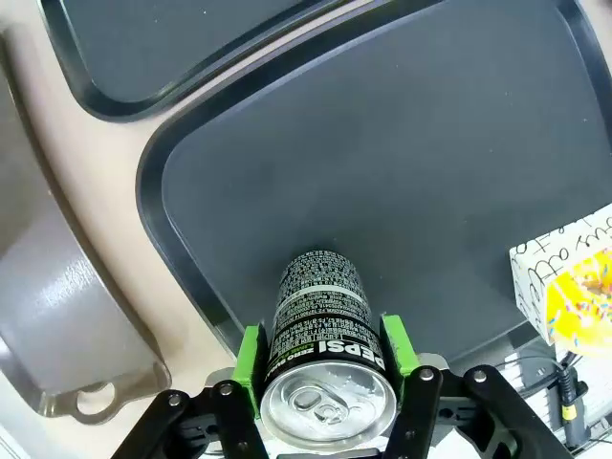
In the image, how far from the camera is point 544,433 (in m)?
0.07

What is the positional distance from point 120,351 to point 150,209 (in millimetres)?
147

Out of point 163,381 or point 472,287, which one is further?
point 163,381

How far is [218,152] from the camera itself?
0.677 ft

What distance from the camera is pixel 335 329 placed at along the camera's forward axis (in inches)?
4.76

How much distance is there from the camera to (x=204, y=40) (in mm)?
180

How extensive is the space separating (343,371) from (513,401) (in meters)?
0.06

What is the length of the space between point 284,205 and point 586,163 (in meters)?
0.22

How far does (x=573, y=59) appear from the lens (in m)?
0.17

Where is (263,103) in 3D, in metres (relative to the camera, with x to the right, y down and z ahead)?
(-0.030, -0.086, 0.194)

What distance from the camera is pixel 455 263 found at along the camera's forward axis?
225 millimetres

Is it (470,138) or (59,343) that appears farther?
(59,343)

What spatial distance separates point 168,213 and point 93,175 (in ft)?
0.23

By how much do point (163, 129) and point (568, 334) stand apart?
0.926 ft

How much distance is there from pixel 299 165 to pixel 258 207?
0.04 metres

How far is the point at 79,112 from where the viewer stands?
0.20m

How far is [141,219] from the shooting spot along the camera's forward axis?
21.4 centimetres

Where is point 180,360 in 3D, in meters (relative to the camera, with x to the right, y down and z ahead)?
(-0.112, 0.096, 0.268)

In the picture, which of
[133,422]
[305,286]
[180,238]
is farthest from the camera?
[133,422]

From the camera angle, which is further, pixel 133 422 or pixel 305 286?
pixel 133 422

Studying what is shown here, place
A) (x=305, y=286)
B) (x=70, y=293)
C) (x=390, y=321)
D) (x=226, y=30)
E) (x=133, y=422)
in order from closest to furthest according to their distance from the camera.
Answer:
1. (x=390, y=321)
2. (x=305, y=286)
3. (x=226, y=30)
4. (x=70, y=293)
5. (x=133, y=422)

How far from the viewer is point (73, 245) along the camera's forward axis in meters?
0.24

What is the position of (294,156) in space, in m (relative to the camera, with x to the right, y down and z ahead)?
(-0.011, -0.055, 0.205)
